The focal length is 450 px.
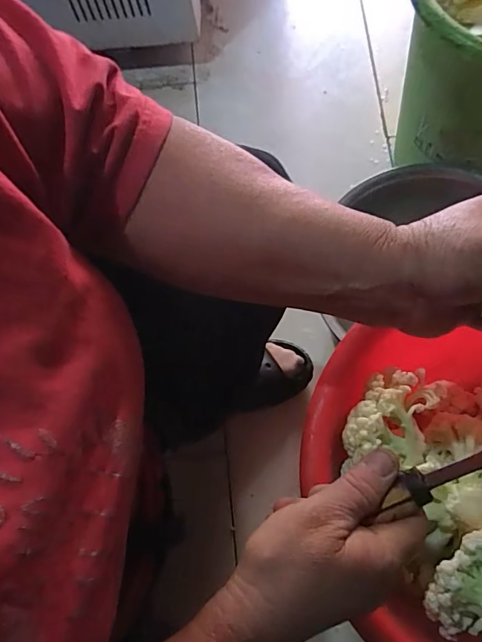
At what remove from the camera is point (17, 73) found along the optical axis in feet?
0.80

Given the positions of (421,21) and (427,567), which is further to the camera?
(421,21)

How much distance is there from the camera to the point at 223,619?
19.2cm

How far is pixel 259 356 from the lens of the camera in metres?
0.66

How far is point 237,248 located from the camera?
272 mm

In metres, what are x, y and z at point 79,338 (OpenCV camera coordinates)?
(-0.076, 0.012, 0.226)

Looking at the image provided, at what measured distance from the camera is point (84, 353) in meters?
0.23

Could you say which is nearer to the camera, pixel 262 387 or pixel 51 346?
pixel 51 346

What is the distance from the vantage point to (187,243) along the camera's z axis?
277 millimetres

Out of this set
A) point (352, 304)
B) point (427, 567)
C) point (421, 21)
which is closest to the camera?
point (352, 304)

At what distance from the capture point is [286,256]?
0.27 m

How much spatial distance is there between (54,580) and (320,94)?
3.568 feet

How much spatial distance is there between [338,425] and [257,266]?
0.515 ft

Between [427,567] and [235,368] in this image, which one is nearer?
[427,567]

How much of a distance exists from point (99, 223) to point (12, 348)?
0.353ft

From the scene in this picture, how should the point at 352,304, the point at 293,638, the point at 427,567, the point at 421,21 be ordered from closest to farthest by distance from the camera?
the point at 293,638 → the point at 352,304 → the point at 427,567 → the point at 421,21

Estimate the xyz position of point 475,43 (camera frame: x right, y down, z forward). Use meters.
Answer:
(0.287, -0.324, 0.582)

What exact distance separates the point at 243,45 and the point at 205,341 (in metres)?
0.82

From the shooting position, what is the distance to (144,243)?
0.29m

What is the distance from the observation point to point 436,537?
340mm

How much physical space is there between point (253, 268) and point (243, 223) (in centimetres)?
2.5

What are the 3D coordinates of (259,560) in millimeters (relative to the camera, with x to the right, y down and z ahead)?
(9, 118, 201)

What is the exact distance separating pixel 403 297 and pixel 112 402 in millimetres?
170
